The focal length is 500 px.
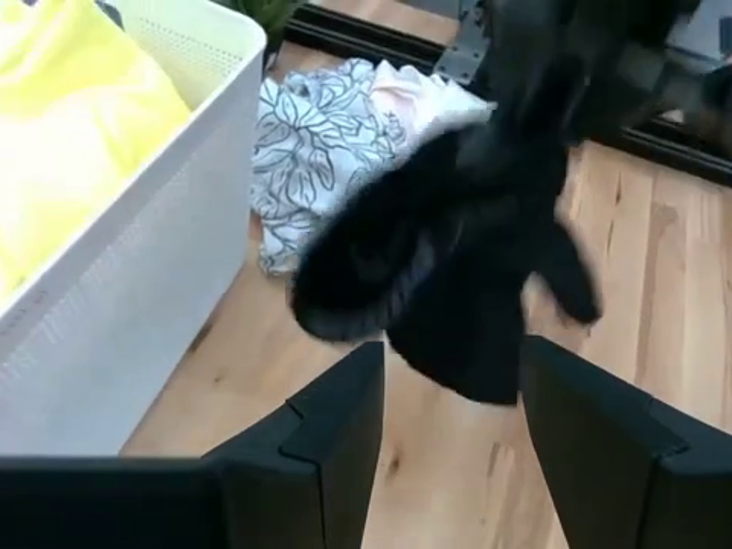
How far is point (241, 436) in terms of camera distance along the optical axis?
6.6cm

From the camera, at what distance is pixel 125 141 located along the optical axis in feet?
0.979

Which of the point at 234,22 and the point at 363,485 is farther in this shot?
the point at 234,22

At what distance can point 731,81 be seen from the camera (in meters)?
0.186

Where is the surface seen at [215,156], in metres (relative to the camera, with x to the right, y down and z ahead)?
(-0.086, -0.069, 0.296)

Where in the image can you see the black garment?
(455, 275)

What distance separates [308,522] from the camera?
0.055m

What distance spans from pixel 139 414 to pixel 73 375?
12.5 cm

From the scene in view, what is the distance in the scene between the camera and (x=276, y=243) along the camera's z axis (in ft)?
1.503

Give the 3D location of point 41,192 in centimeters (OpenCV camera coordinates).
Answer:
(-16.6, -4.2, 26.9)

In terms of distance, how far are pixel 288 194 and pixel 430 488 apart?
0.937 ft

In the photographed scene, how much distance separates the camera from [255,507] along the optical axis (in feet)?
0.135

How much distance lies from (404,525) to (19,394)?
25.2 centimetres

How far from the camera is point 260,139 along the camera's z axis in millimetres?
492

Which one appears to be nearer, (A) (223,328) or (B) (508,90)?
(B) (508,90)

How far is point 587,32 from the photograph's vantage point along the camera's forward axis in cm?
18.8

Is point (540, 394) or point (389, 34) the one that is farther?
point (389, 34)

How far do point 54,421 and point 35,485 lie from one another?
253mm
